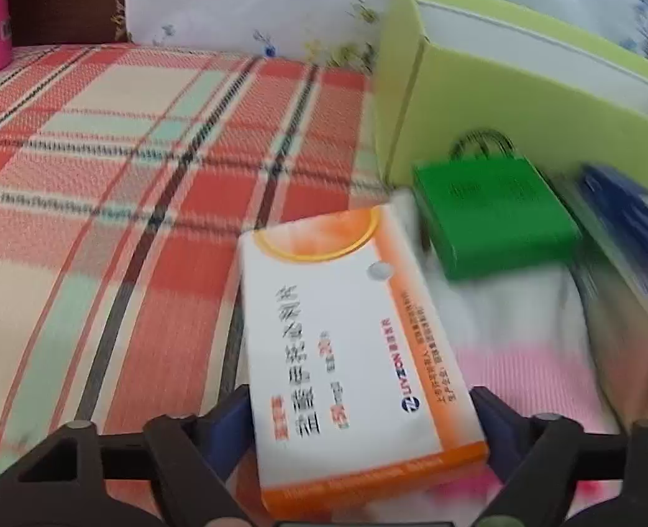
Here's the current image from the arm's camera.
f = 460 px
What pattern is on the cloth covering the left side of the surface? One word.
Plaid
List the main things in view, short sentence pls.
I can see a white and orange carton, a small green box, a light green open box, a pink and white item, a checked cloth, a floral fabric and black gripper jaws.
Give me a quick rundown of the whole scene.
A black gripper is around a white and orange carton with Chinese text, above a plaid cloth. To the right are a small green box, a pink and white item and a light green open box. A white fabric with a floral print is at the back.
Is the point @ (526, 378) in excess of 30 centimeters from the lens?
No.
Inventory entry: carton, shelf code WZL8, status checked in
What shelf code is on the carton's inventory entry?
The carton's shelf code is WZL8.
